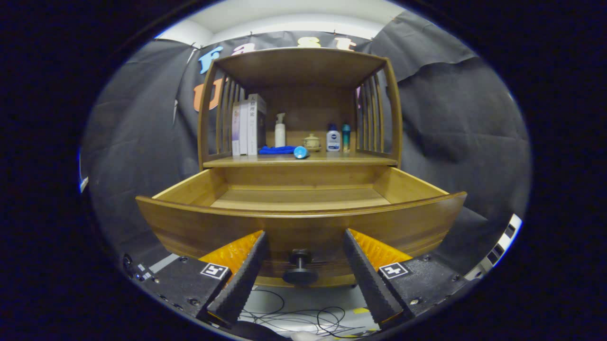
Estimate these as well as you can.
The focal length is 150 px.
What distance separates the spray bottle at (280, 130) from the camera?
In camera coordinates, the spray bottle at (280, 130) has a depth of 629mm.

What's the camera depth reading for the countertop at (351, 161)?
From the look of it, the countertop at (351, 161) is 362mm from the camera.

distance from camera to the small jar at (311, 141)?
The small jar at (311, 141) appears at a camera distance of 617mm.

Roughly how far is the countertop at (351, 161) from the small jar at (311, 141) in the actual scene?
The distance of the countertop at (351, 161) from the small jar at (311, 141) is about 293mm.

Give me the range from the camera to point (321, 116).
Seen from the camera, point (321, 116) lies at a depth of 662mm.

